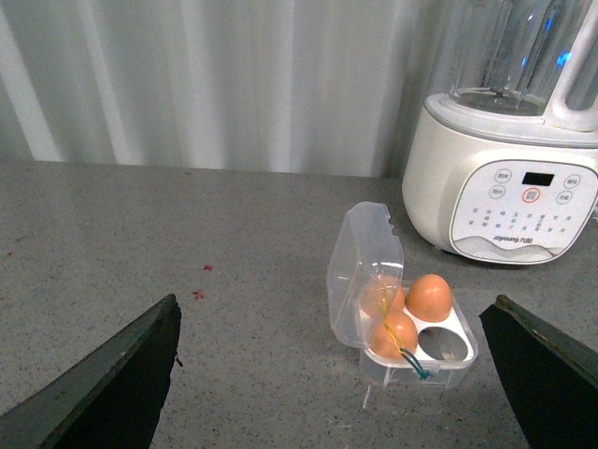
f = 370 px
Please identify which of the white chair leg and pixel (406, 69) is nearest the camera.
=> Not in view.
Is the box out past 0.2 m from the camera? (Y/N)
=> Y.
